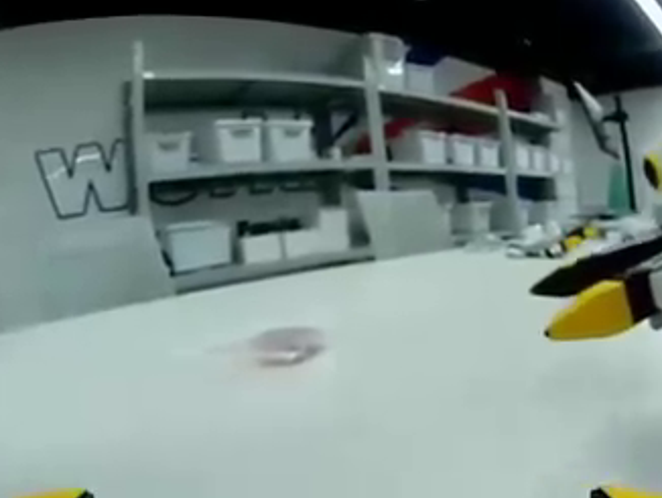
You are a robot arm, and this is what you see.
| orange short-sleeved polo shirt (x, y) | no orange short-sleeved polo shirt in this image |
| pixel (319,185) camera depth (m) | 2.6 |
